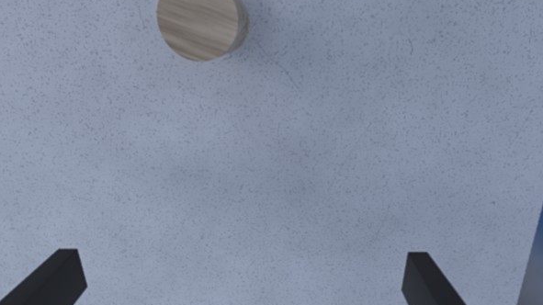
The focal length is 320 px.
The range from the camera to the cylinder at pixel <202, 22> is 0.122 meters.
The nearer to the camera, of the spot at <222, 223> and the spot at <378, 102>, is the spot at <378, 102>.
The z-distance from the camera to the spot at <432, 191> is 0.200 meters.
The distance between the lens and the spot at <437, 166> is 0.194 meters.
Comparing the spot at <262, 246> with the spot at <294, 23>, the nearer to the camera is the spot at <294, 23>.
